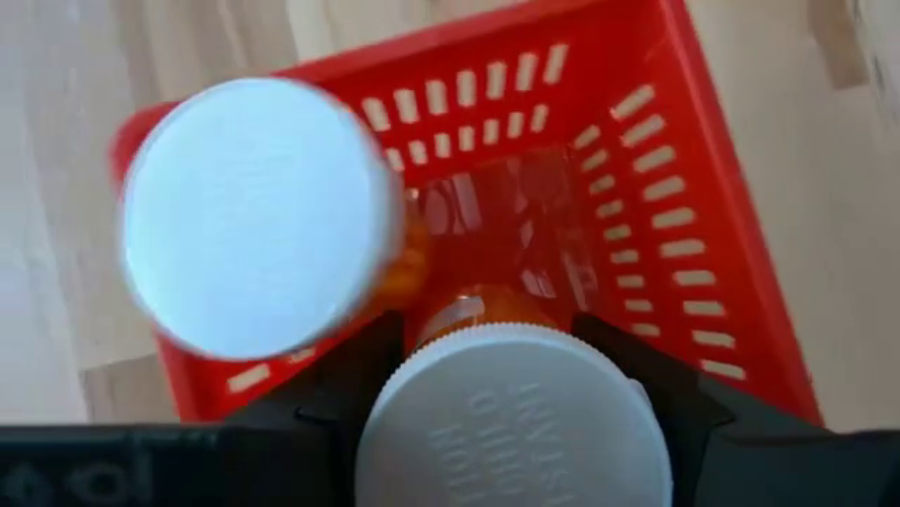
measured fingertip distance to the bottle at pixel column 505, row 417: 4.7 cm
